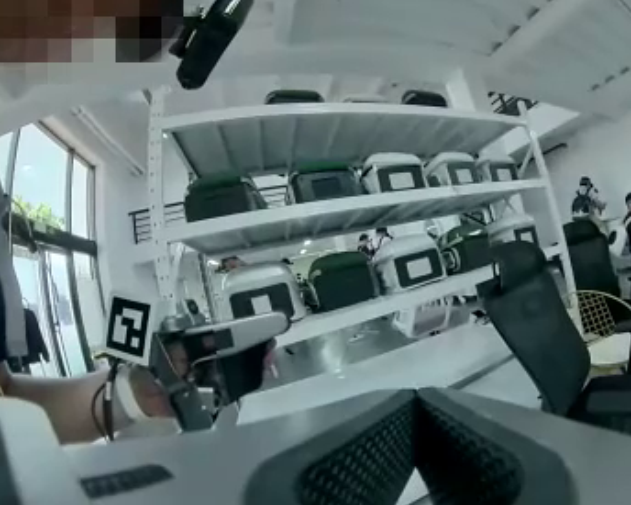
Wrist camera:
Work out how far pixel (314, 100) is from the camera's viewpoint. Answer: I'd say 133.2 cm.
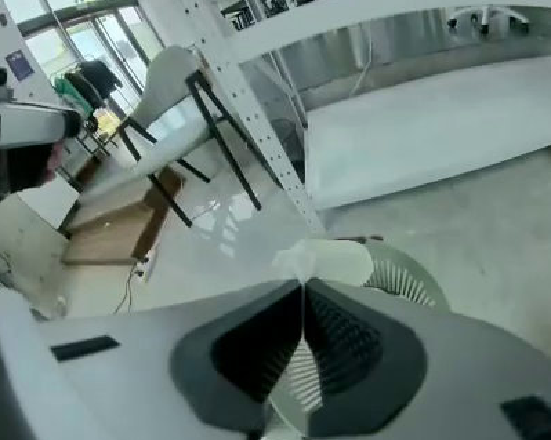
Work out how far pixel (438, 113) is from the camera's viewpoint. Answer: I'd say 57.6 cm.
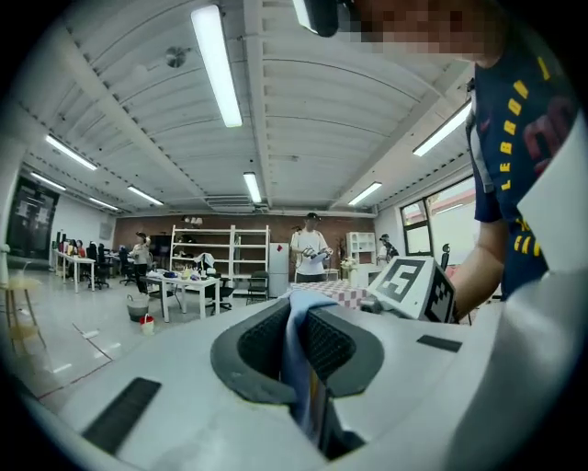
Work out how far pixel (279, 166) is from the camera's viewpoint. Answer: I'd say 273.8 cm.
